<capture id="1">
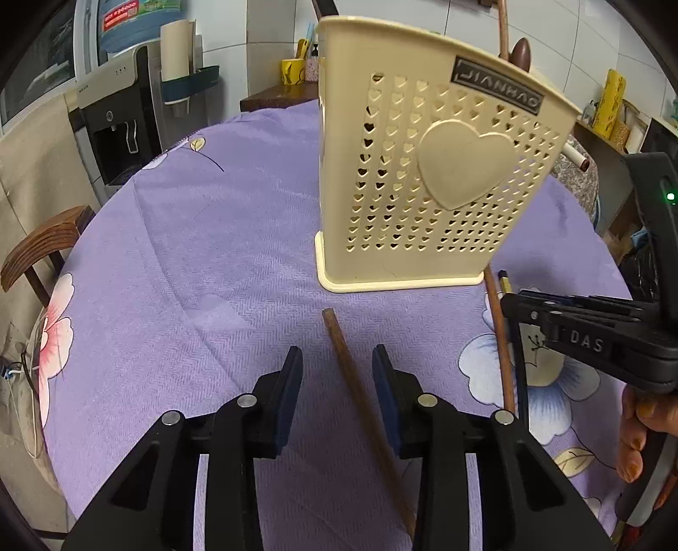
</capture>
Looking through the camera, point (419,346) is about 153 mm away.
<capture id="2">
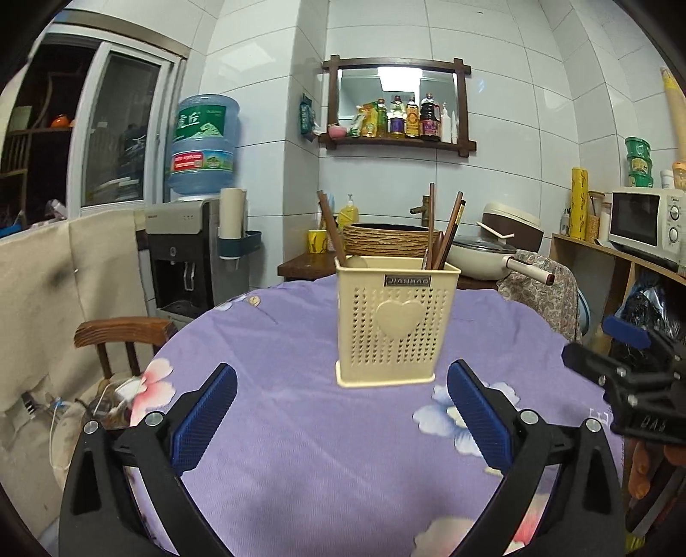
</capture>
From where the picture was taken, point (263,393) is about 294 mm away.
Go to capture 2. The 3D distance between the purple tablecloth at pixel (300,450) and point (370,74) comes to 1546 mm.
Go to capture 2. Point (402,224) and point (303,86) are 821 mm apart.
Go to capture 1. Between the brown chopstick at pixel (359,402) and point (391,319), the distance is 58 mm.
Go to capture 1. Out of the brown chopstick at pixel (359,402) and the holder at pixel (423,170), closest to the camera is the holder.
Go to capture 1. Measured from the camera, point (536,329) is 164 mm away.
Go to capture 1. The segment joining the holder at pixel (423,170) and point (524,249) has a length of 196 mm.
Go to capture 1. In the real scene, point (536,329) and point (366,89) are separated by 205 mm, point to point.
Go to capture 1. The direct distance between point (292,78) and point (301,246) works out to 897 mm.
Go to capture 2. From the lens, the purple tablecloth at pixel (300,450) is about 217 mm away.
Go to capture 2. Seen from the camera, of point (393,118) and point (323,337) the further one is point (393,118).
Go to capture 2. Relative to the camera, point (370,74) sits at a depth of 1047 mm.
